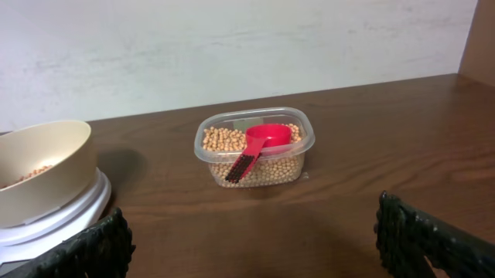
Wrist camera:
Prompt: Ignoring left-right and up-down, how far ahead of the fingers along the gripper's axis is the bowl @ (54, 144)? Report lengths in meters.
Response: approximately 0.265 m

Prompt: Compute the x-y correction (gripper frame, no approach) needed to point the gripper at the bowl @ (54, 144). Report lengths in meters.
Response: 0.291 m to the left, 0.094 m down

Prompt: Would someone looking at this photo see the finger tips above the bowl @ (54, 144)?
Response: no

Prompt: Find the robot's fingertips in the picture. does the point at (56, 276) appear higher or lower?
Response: lower

